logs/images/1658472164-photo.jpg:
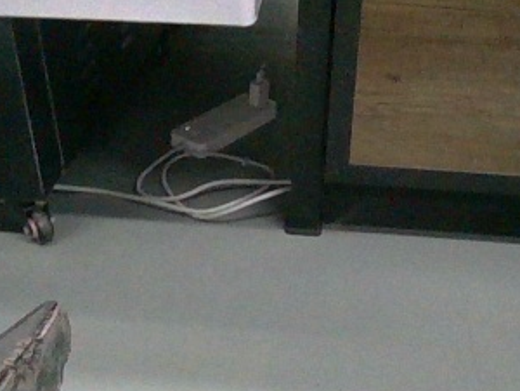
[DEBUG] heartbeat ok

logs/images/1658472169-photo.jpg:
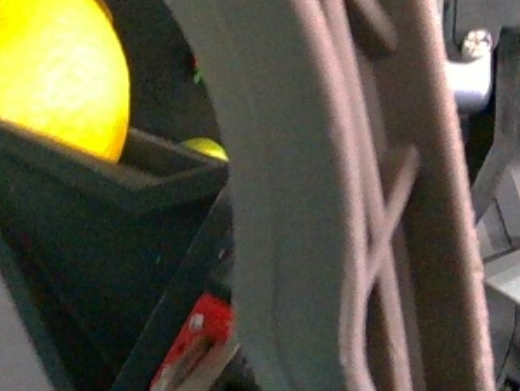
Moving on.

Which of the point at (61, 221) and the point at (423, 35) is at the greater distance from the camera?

The point at (61, 221).

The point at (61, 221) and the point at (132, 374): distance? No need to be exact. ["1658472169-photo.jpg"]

Approximately 3 centimeters.

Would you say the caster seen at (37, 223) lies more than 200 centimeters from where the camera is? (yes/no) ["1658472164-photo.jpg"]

No.

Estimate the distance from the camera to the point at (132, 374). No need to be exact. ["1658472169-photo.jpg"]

Approximately 13 centimeters.

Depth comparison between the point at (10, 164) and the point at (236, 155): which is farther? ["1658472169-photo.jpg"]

The point at (10, 164).

